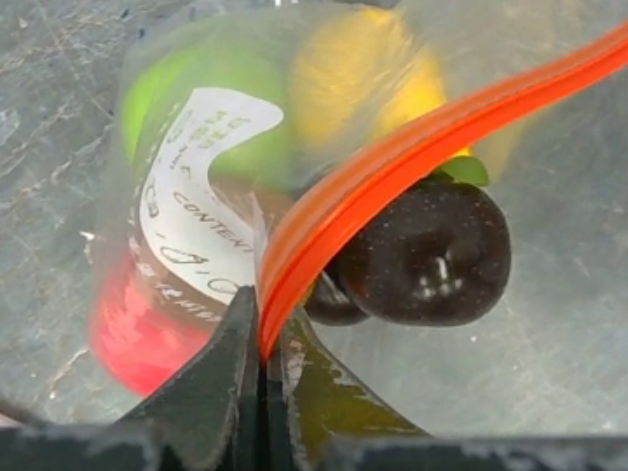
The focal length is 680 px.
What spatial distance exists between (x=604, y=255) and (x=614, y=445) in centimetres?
34.2

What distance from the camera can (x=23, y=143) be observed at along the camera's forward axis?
0.335 metres

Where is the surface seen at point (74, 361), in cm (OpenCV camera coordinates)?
(-12.4, 6.5, 34.7)

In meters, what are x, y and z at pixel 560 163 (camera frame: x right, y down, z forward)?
(0.123, -0.036, 0.345)

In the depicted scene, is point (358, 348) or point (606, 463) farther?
point (358, 348)

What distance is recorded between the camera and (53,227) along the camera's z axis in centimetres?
34.0

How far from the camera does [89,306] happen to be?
0.344 metres

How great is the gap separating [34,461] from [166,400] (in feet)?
0.183

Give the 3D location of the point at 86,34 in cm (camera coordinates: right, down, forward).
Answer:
(-11.4, -10.1, 33.1)

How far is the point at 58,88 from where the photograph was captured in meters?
0.333

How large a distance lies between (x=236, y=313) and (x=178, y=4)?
0.247 metres

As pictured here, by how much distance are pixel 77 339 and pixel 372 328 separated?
0.496 feet

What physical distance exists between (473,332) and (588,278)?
2.51 inches

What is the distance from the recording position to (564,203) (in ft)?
1.137

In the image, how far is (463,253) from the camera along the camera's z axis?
0.818 feet

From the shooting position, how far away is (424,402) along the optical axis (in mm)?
354

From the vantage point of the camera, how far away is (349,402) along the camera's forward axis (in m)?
0.087

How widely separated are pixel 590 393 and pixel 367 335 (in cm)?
11.8

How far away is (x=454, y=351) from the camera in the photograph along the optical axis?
13.86 inches
